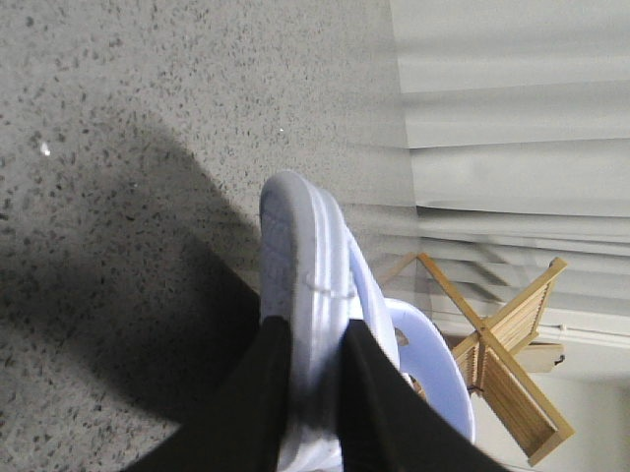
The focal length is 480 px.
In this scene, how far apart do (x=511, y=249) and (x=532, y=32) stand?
0.568 m

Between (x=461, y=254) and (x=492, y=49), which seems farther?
(x=461, y=254)

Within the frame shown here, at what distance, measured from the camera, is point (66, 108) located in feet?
0.467

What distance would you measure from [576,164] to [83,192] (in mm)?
762

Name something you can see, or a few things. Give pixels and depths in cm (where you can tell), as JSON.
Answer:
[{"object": "slipper", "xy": [306, 247], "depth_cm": 10.8}, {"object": "wooden folding rack", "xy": [512, 374]}]

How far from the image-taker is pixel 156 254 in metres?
0.186

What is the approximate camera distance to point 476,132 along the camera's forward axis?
0.719 meters

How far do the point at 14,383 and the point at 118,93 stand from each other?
9.2cm

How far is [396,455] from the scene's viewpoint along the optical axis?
65mm

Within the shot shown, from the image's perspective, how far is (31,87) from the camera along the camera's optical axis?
131 millimetres

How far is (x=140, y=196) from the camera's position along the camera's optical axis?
17.5cm

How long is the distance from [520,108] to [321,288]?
0.652 meters

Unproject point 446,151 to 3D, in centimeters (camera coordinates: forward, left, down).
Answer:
(79.2, -21.3, -10.5)

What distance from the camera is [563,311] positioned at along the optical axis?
4.002ft

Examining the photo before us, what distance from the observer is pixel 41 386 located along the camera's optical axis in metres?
0.141

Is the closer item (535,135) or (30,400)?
(30,400)

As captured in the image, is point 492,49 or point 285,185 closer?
point 285,185

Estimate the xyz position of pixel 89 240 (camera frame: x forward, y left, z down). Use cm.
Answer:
(15.4, 7.1, 0.8)
